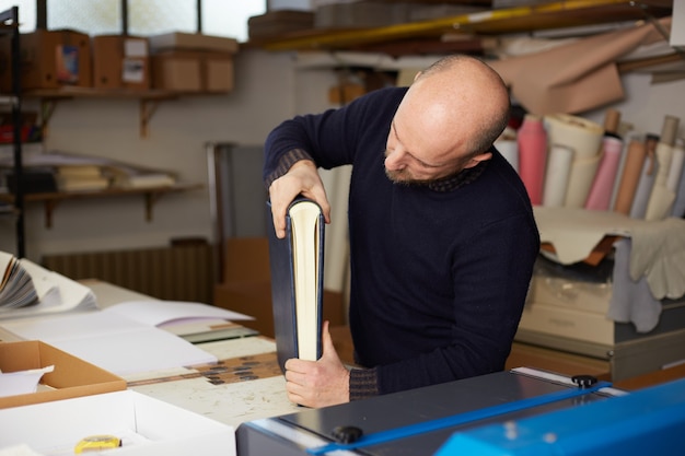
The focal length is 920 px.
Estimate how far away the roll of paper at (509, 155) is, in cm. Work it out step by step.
Endpoints: (494, 143), (518, 170)
Actual span ≈ 14.9 cm
Span in the image = √((518 − 494)² + (170 − 143)²) = 36 px
Distance from the camera = focal length × actual span ÷ span in the image = 920 × 14.9 ÷ 36 = 380.8 cm
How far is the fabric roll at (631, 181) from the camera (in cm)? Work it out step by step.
Endpoints: (639, 139), (621, 213)
Actual span ≈ 32.4 cm
Span in the image = √((639 − 621)² + (213 − 139)²) = 76 px
Distance from the camera = focal length × actual span ÷ span in the image = 920 × 32.4 ÷ 76 = 392.2 cm
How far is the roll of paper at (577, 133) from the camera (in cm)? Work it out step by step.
Endpoints: (543, 121), (602, 141)
Actual span ≈ 25.8 cm
Span in the image = √((602 − 543)² + (141 − 121)²) = 62 px
Distance from the camera = focal length × actual span ÷ span in the image = 920 × 25.8 ÷ 62 = 382.8 cm
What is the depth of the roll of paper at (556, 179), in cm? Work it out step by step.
Endpoints: (562, 145), (552, 207)
Actual span ≈ 26.2 cm
Span in the image = √((562 − 552)² + (207 − 145)²) = 63 px
Distance from the camera = focal length × actual span ÷ span in the image = 920 × 26.2 ÷ 63 = 382.6 cm
